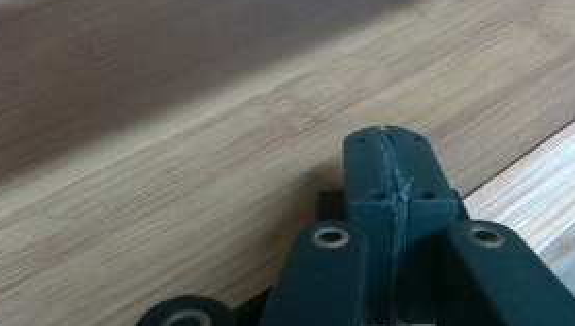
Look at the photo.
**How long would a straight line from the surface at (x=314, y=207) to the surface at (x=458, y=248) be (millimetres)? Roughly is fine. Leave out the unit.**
50

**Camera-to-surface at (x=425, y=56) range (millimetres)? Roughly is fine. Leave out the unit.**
142

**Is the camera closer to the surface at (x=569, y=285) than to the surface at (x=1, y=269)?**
no

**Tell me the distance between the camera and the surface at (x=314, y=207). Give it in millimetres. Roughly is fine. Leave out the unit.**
114

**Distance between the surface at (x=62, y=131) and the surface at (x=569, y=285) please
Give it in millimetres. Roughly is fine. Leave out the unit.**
300

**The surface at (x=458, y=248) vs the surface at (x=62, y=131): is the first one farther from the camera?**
no

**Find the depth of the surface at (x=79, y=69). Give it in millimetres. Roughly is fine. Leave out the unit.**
148

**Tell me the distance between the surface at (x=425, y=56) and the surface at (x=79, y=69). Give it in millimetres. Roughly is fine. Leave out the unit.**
110

